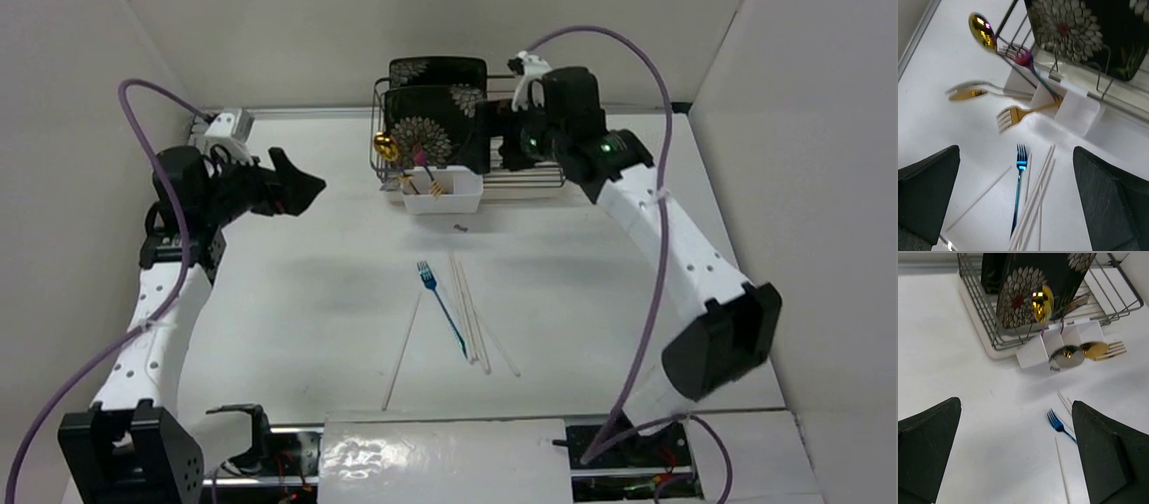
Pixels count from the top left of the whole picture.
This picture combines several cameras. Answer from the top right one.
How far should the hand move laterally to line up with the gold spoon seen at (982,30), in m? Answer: Left: 0.049 meters.
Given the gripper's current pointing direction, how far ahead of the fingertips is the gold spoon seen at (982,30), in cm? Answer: ~18.4 centimeters.
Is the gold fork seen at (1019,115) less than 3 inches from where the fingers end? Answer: No.
